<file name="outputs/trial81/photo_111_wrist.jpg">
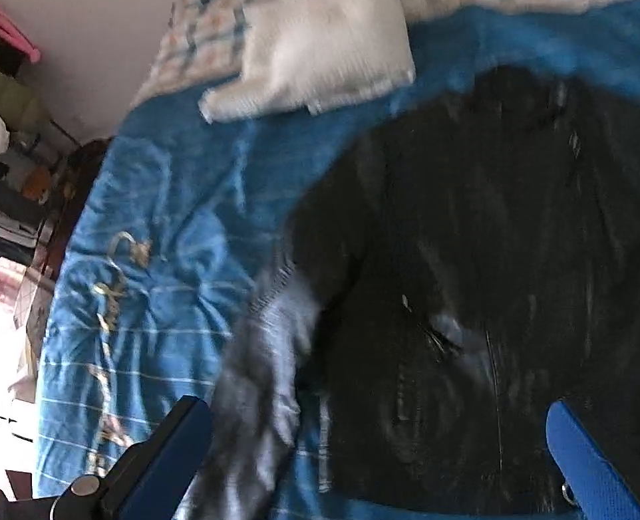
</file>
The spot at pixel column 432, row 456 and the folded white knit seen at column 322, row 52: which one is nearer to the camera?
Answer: spot at pixel column 432, row 456
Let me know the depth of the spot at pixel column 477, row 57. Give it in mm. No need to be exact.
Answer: 510
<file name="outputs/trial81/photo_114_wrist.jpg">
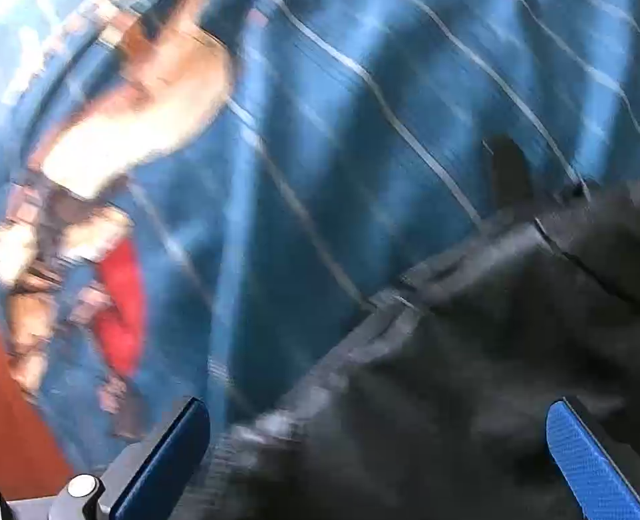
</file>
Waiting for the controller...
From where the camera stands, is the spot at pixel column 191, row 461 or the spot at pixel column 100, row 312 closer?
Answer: spot at pixel column 191, row 461
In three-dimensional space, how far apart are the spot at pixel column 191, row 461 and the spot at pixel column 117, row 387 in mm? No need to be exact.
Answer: 142
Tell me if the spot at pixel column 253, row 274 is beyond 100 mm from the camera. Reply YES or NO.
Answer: YES
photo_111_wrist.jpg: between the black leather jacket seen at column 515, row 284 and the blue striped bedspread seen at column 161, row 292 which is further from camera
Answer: blue striped bedspread
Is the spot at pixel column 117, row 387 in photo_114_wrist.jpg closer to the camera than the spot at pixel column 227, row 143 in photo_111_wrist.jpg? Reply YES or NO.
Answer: YES
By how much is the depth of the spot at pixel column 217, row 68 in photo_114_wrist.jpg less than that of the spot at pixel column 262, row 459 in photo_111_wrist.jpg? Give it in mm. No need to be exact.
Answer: 158
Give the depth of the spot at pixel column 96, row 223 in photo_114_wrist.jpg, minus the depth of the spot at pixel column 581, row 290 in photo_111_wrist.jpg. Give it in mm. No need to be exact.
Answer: -103
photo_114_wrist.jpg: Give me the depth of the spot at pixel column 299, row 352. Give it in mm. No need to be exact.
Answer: 202
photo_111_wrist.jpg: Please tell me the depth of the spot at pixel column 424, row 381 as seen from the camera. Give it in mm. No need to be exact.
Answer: 363
